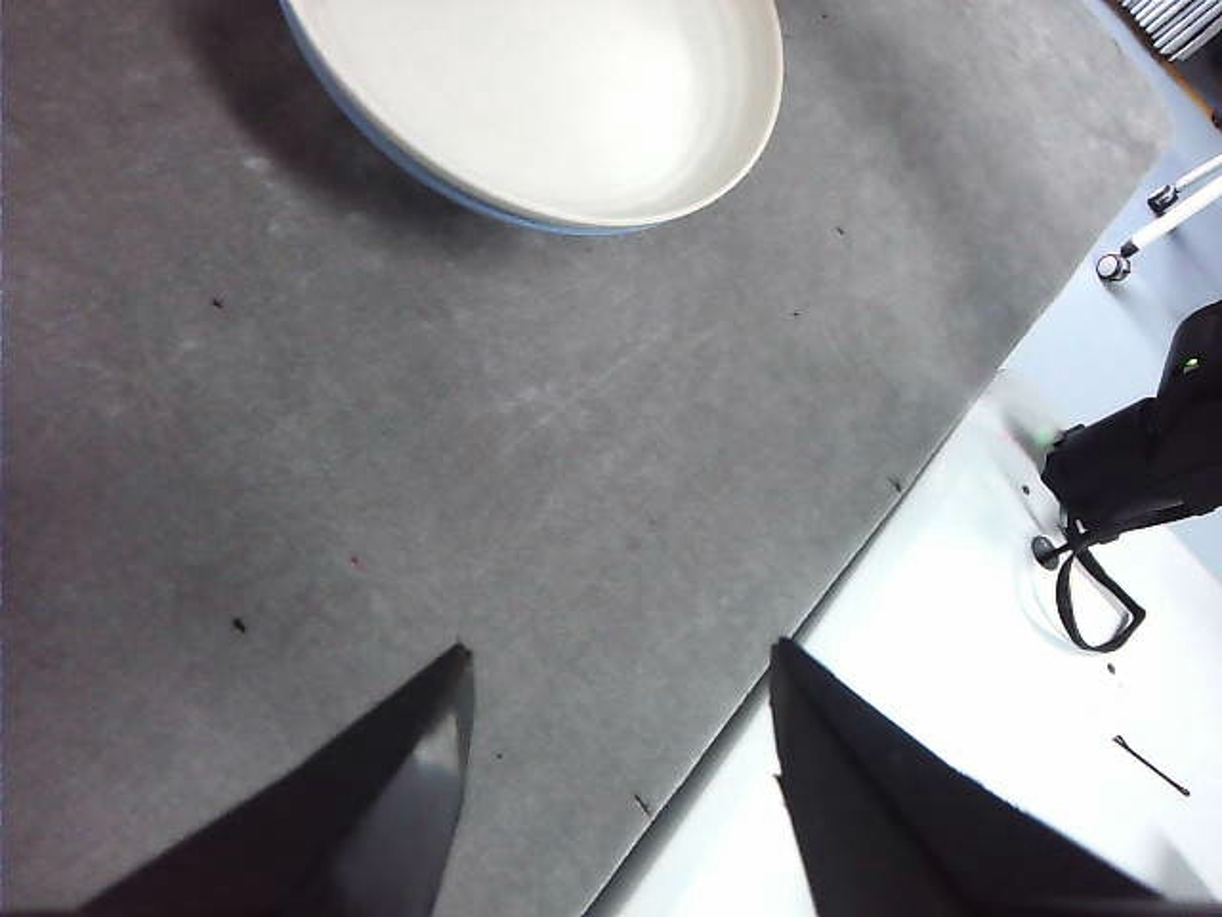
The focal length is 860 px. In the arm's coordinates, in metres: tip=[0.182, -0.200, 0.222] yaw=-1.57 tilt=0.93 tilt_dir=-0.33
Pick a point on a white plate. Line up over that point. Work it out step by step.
White plate: at (571, 86)
Going straight down, the gripper lands at: (385, 825)
Offset right in the image ≈ 0.034 m
Offset up in the image ≈ 0.309 m
Image right, in the arm's axes = (cos(yaw), sin(yaw)) = (cos(-1.57), sin(-1.57)) = (0.001, -1.000)
Image up, in the arm's axes = (-sin(yaw), cos(yaw)) = (1.000, 0.001)
Move = offset right × image right + offset up × image up = 0.034 × (0.001, -1.000) + 0.309 × (1.000, 0.001) = (0.309, -0.034) m
Goal = tip + move = (0.182, -0.200) + (0.309, -0.034) = (0.491, -0.234) m
Distance to move = √(0.309² + (-0.034)²) = 0.311 m
Lined up before the move (within 0.02 m)? 0.311 ≥ 0.02, so no
